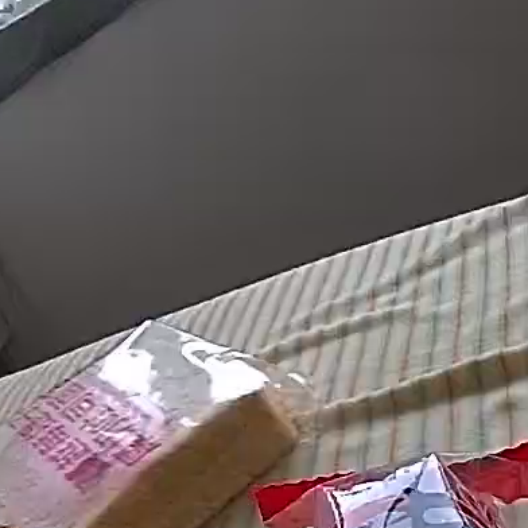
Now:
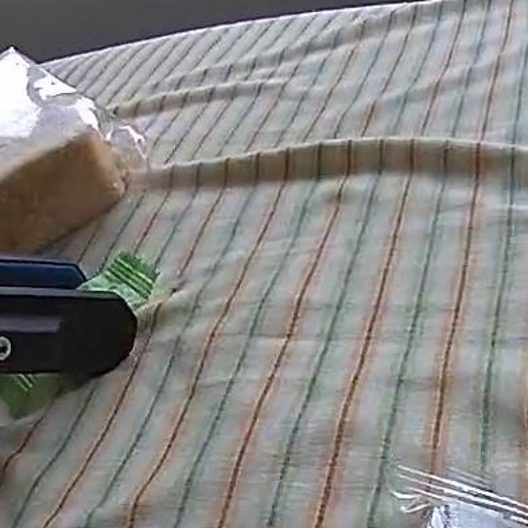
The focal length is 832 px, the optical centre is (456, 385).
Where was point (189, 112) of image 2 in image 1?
[330, 349]
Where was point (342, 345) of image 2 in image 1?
out of view
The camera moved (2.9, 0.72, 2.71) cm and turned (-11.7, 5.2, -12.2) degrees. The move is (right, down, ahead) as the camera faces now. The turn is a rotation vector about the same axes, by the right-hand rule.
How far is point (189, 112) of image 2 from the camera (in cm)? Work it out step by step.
Same point in image 1: (330, 349)
Lens distortion: too large to triangulate
Depth ~ 27.0 cm
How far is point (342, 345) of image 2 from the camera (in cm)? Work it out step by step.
Same point in image 1: out of view, so can't triangulate
Depth ~ 17.8 cm
